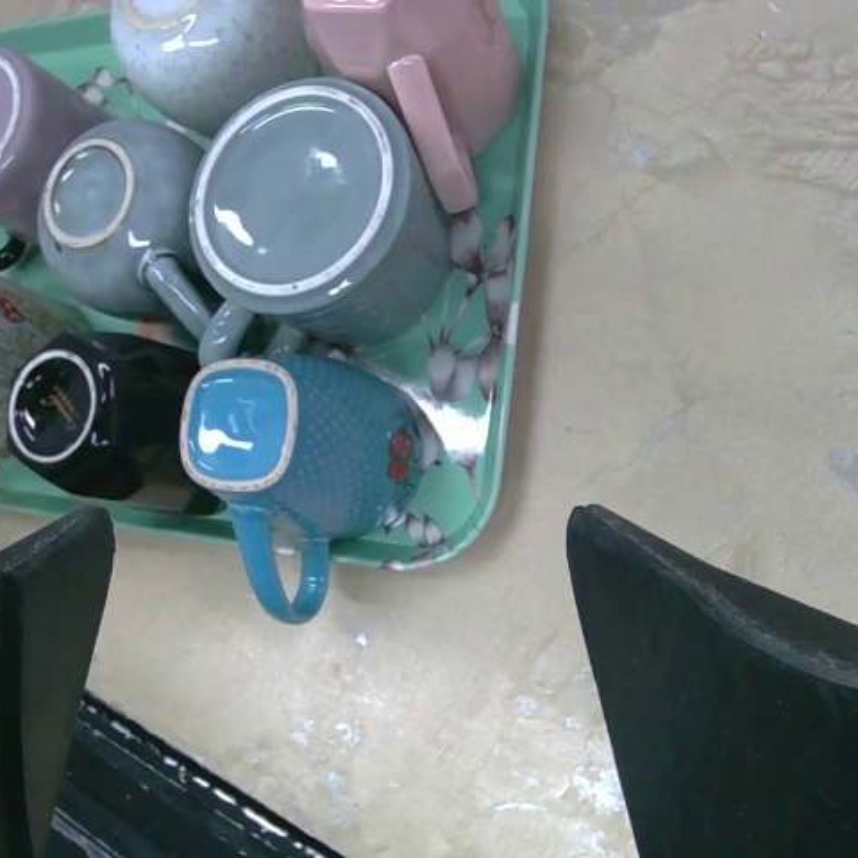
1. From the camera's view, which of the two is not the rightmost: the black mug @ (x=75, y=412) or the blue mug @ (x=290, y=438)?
The black mug
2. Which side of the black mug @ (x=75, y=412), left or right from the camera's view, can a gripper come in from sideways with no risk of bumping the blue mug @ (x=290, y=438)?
Left
